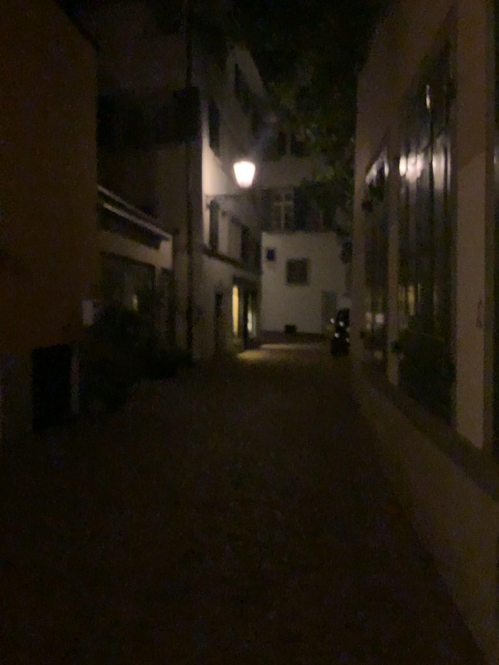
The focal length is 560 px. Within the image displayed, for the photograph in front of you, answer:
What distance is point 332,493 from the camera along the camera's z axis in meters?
4.51

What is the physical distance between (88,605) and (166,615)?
428 mm

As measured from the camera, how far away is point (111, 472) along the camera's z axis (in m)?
4.97

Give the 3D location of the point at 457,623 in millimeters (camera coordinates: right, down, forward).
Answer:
(983, 1404, 2648)

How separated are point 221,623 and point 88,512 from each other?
1736 millimetres

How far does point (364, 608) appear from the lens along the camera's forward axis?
282 centimetres

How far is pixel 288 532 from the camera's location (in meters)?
3.77

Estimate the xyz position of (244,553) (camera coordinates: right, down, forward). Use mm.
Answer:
(-26, 1402, 3459)

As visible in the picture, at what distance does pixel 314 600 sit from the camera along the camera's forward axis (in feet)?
9.51

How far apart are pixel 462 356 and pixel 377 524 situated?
159cm

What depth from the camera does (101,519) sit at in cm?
397

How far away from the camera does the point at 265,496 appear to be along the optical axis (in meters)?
4.47

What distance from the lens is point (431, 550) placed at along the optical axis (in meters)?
3.31

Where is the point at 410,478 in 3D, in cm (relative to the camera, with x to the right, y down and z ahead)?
(116, 109, 403)

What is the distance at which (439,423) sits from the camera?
3156mm
